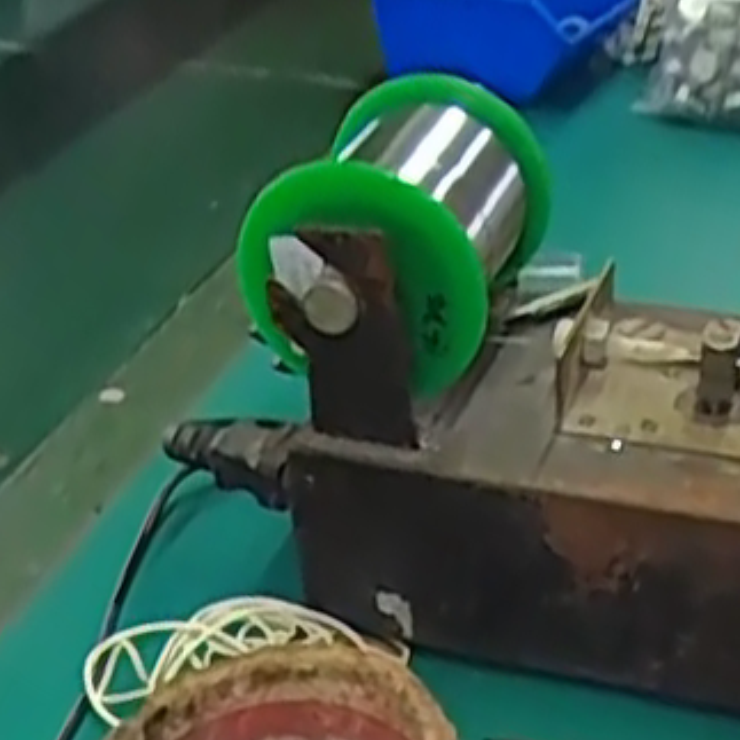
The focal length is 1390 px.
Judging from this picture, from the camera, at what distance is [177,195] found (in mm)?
736

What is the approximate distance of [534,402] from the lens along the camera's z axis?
0.40m

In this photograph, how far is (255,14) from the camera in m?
1.23

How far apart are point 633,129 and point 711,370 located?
434mm

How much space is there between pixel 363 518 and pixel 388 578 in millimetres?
21

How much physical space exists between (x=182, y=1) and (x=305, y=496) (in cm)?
96.7

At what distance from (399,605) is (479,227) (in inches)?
4.35

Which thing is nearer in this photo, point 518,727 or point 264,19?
point 518,727

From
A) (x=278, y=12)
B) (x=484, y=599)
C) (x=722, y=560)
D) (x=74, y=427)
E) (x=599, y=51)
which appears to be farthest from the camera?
(x=278, y=12)

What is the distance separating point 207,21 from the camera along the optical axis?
1.27m

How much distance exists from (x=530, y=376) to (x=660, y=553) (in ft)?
0.25

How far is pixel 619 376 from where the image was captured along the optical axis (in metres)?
0.40

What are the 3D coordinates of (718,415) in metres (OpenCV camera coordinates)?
(0.096, 0.012, 0.380)

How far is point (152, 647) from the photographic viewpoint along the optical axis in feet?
1.37

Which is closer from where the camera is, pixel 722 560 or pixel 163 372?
pixel 722 560

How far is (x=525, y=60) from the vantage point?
788 mm

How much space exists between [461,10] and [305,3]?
1.318 ft

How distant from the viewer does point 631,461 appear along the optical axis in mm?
369

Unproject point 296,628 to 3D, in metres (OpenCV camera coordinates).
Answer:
(-0.022, 0.079, 0.420)

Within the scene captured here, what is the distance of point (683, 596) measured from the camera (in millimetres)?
360

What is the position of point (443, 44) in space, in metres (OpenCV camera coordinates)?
(0.042, -0.183, 0.807)

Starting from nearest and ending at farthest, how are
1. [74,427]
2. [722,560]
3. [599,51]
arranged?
1. [722,560]
2. [74,427]
3. [599,51]

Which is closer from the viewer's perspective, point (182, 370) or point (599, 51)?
point (182, 370)
